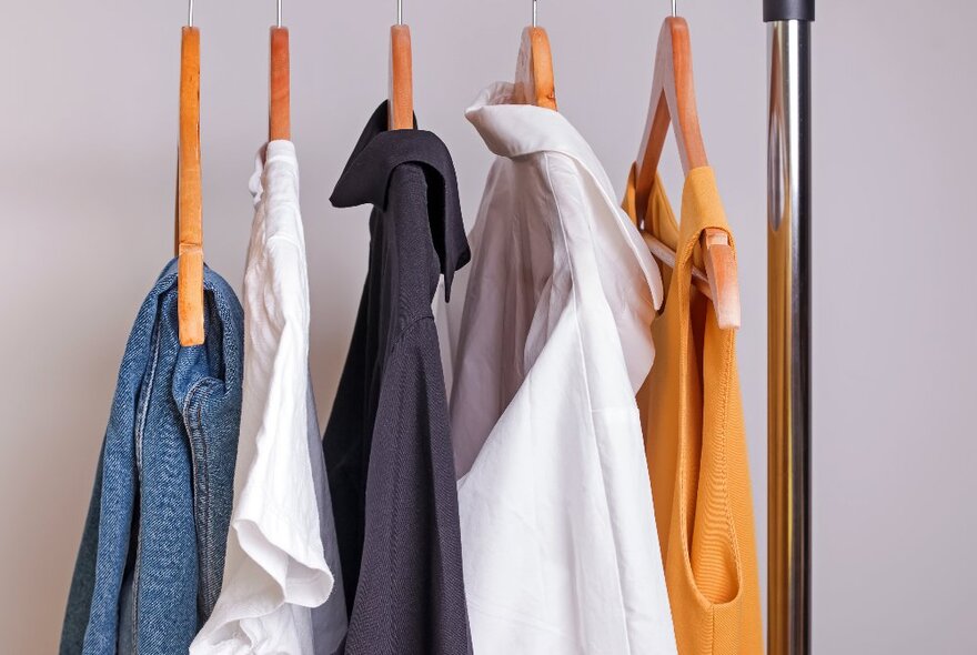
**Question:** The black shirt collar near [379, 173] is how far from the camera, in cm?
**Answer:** 82.3cm

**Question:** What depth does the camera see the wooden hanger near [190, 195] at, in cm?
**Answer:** 84.4cm

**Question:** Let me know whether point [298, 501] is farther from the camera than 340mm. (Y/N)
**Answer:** Y

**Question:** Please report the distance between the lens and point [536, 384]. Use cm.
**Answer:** 82.3cm

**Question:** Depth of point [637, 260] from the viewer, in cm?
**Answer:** 87.1cm

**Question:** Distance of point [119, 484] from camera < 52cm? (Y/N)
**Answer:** N

